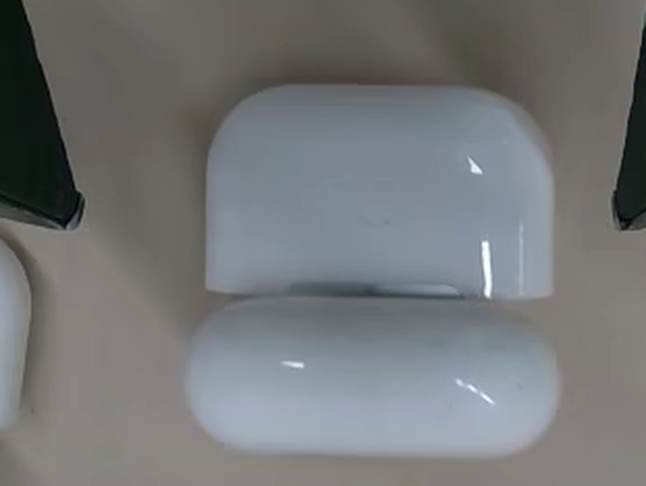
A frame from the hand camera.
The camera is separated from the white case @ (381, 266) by 10.7cm.
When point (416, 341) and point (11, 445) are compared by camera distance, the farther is point (11, 445).
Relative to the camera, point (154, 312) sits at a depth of 12.6cm.
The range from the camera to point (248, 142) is 10.9cm.
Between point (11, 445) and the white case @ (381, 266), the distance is 6.8cm.
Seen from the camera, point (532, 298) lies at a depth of 11.6cm.
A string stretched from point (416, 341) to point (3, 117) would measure 5.1cm.
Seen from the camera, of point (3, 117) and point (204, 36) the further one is point (204, 36).
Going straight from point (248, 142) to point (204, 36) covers 1.9cm.
